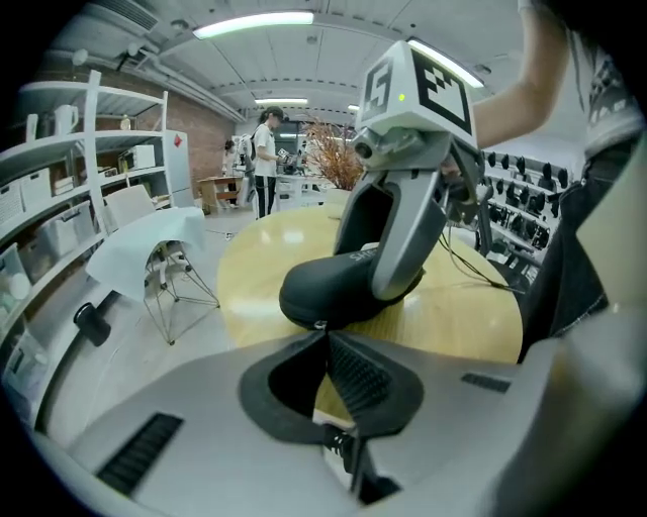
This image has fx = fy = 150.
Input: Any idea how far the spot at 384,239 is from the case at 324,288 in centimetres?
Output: I get 5.9 cm.
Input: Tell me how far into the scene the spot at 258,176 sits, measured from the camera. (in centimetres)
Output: The depth is 146.6 cm.
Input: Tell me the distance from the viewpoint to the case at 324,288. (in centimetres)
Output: Roughly 11.5 cm from the viewpoint.
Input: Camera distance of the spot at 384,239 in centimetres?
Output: The camera is 11.0 cm from the spot at 384,239.
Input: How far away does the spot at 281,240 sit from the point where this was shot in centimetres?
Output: The camera is 27.6 cm from the spot at 281,240.
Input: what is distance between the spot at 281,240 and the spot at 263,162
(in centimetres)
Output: About 159.0 cm, straight-line.
